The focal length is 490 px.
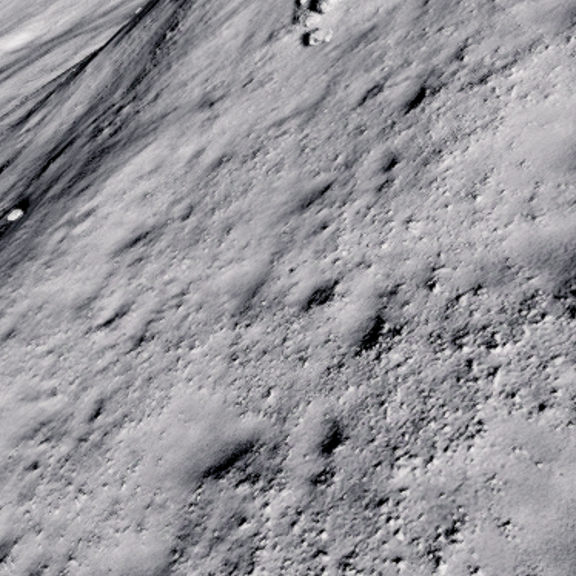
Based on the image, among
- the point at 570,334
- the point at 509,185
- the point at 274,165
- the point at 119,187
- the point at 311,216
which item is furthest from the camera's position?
the point at 119,187

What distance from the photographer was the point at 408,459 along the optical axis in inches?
191

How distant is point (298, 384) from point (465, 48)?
5.92m

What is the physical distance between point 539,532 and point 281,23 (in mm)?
11903

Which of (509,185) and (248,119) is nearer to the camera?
(509,185)

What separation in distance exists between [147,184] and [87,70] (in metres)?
17.6

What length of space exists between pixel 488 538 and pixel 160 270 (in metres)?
6.74

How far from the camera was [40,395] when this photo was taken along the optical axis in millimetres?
8466

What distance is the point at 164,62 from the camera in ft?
52.8

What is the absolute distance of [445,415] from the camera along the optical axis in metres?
4.95

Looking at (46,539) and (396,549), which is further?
(46,539)

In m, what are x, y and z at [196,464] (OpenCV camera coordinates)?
(-1.17, 2.21, 6.03)

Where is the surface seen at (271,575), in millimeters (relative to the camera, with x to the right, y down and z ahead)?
(-176, 2851, 4809)

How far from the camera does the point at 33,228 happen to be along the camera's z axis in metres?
13.2

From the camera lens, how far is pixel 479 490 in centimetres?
443

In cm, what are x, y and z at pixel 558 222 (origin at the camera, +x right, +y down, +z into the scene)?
(289, -70, 562)

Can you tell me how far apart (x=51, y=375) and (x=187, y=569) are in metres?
4.94

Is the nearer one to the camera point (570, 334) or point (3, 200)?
point (570, 334)

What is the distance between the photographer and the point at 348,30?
34.6 feet

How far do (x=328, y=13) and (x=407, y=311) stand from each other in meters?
8.37

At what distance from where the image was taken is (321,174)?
820cm

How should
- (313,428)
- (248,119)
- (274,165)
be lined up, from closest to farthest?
(313,428) → (274,165) → (248,119)

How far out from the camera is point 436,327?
5576 mm
